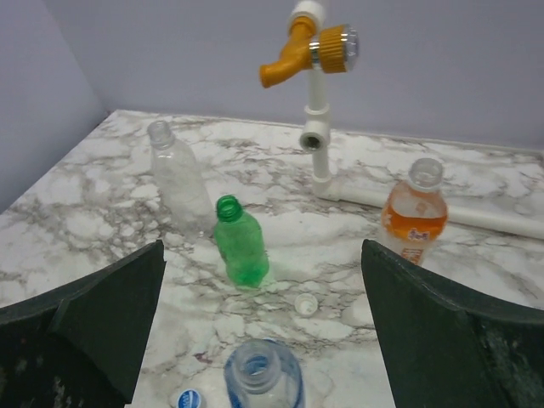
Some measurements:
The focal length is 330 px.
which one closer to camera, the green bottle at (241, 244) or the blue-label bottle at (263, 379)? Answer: the blue-label bottle
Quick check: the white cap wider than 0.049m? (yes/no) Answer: no
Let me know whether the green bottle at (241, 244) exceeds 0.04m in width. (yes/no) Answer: yes
